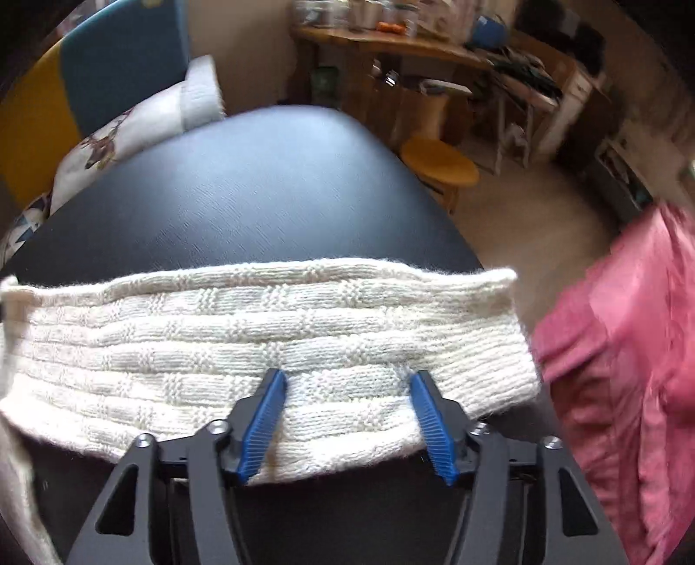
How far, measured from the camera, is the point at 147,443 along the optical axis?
5.9cm

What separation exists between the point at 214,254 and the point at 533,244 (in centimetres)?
118.2

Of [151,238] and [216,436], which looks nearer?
[216,436]

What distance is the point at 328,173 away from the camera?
199 millimetres

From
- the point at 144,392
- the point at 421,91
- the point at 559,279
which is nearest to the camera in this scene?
the point at 144,392

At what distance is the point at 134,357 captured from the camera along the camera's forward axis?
11.2 centimetres

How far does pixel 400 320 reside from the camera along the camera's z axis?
13.3 cm

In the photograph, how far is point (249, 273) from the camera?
13.4cm

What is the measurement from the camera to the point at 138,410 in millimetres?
101

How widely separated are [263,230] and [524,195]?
1.384m

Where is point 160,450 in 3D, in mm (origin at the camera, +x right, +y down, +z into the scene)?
(-60, 47, 62)

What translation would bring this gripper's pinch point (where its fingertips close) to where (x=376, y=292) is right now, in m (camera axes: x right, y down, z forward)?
(0.014, -0.043, 0.006)

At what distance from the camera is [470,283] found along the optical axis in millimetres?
136

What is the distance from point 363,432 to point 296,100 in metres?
1.258

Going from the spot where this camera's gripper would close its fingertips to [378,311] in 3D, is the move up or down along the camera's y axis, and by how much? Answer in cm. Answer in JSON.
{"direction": "up", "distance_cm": 3.4}

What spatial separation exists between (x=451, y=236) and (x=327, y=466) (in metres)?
0.166

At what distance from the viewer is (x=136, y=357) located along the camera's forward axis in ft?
0.369

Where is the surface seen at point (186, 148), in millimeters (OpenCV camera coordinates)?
(-172, -170, 217)

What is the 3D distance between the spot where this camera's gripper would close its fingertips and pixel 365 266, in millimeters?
58

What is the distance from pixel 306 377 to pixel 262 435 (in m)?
0.040

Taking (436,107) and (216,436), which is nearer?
(216,436)

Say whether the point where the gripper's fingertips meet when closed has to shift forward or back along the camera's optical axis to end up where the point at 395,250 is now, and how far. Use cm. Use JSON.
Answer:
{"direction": "forward", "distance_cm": 4.1}

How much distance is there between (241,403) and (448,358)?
10.0cm

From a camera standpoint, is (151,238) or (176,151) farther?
(176,151)

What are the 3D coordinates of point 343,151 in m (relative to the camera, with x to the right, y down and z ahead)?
(-0.002, -0.138, 0.213)

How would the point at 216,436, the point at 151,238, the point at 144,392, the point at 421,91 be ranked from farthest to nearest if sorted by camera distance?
the point at 421,91 > the point at 151,238 > the point at 144,392 > the point at 216,436

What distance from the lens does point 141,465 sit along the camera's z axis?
50 millimetres
